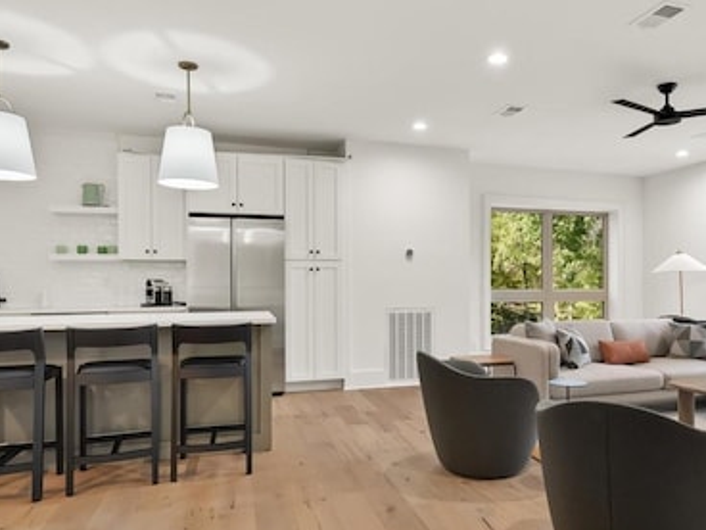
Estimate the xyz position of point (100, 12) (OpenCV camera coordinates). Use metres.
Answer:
(-1.37, -1.39, 3.39)

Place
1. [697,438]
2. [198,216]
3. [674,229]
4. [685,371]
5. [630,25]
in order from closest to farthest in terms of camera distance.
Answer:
[697,438]
[630,25]
[685,371]
[198,216]
[674,229]

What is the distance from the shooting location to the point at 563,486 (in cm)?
210

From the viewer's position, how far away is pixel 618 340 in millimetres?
5189

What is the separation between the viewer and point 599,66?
391 centimetres

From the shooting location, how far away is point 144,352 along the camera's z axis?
3.89 meters

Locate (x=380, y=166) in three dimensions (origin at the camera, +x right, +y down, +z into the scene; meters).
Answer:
(0.32, -1.06, 6.26)

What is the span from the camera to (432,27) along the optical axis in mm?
3433

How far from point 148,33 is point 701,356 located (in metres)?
5.12

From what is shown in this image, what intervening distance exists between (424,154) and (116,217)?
3.25m

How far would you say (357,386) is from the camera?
19.9 ft

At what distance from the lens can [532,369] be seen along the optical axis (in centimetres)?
450

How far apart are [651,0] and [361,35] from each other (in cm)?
166

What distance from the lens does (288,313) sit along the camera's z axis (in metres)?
5.89

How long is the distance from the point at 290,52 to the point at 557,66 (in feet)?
6.02

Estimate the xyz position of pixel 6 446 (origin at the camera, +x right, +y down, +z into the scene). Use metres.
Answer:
(-2.06, 1.10, 3.69)

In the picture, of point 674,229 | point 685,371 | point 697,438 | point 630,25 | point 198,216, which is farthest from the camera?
point 674,229

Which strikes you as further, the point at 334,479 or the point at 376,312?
the point at 376,312

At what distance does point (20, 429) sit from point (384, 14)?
3.31 meters

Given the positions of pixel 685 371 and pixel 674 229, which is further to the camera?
pixel 674 229

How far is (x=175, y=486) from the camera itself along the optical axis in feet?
11.0

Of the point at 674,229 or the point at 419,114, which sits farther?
the point at 674,229

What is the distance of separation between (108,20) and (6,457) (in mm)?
2647
